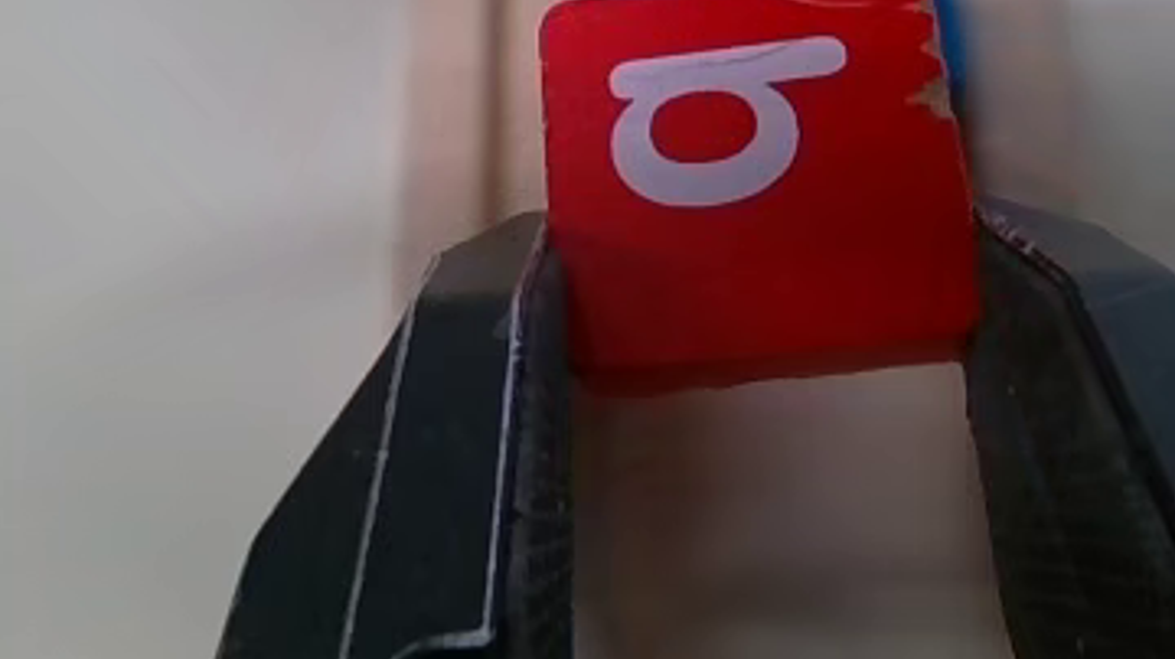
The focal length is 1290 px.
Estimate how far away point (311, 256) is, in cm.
11.4
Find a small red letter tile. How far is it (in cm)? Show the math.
Location: (752, 132)
Edge pixels: (550, 203), (961, 153)
Size in pixels = √((961 - 550)² + (203 - 153)²) = 414 px
True size ≈ 3.1 cm
Depth = focal length × true size / size in pixels = 1290 × 3.1 / 414 = 9.7 cm
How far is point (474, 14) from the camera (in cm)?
12.3
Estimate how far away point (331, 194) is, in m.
0.116
